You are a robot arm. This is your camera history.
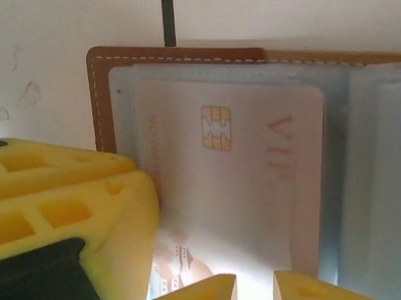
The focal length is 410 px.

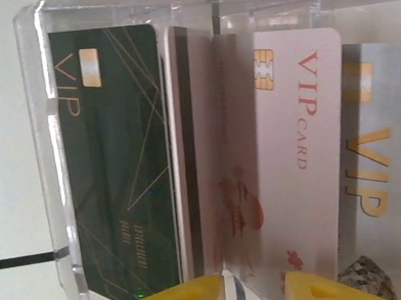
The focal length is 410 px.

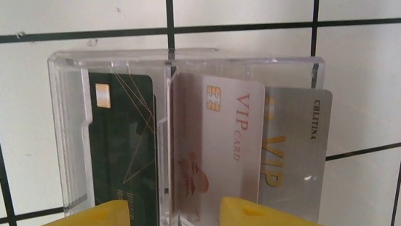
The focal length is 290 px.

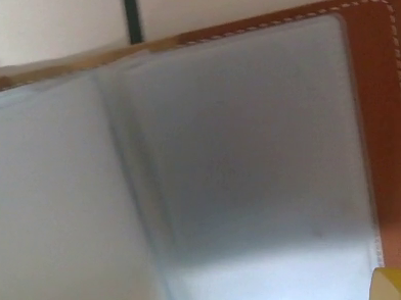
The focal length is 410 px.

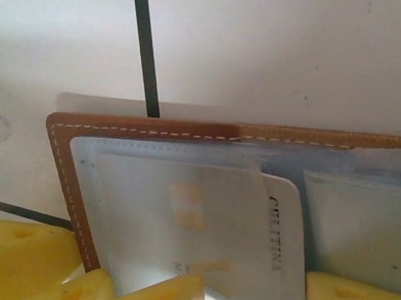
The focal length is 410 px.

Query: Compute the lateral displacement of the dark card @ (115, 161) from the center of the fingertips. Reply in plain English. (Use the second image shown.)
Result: Best guess: 0.040 m to the left.
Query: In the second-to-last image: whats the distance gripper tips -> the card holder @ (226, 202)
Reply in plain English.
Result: It measures 0.022 m.
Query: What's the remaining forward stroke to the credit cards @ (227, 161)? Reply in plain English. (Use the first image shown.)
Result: Approximately 0.020 m.
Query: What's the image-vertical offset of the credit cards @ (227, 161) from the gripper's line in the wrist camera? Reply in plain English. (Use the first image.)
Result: Go 0.024 m up.
